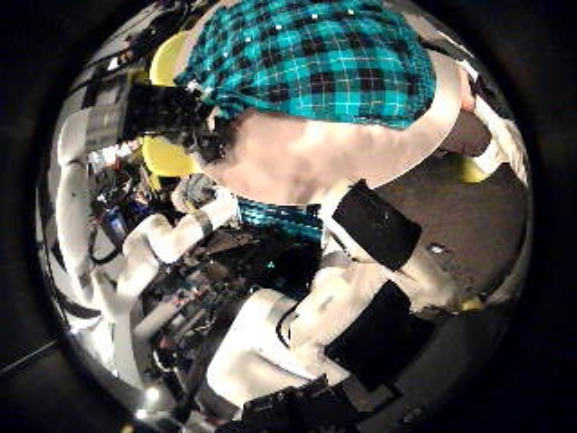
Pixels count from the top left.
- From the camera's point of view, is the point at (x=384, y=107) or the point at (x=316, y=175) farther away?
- The point at (x=316, y=175) is further away.
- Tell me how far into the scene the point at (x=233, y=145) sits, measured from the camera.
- It's 325 mm away.
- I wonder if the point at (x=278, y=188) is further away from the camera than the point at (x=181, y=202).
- Nope.
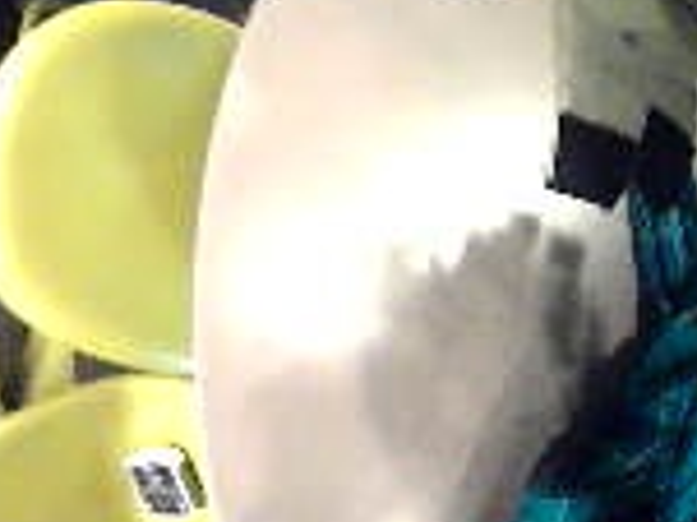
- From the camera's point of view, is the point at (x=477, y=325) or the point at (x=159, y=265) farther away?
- The point at (x=159, y=265) is further away.
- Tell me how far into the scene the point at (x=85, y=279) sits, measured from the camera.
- It's 260 mm away.
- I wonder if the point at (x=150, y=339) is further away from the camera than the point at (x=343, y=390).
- Yep.
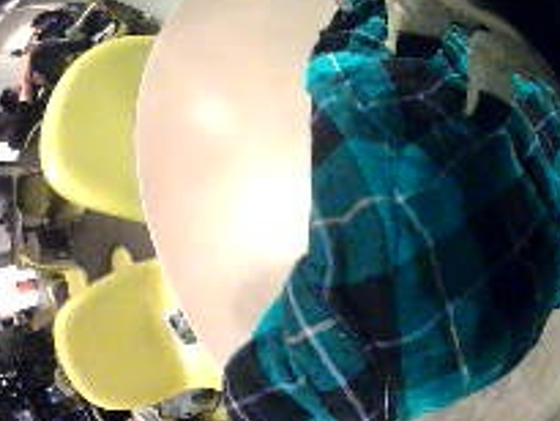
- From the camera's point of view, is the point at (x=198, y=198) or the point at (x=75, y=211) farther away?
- The point at (x=75, y=211) is further away.
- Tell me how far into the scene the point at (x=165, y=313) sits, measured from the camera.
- It's 581 mm away.
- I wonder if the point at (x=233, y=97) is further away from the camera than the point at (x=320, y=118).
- Yep.
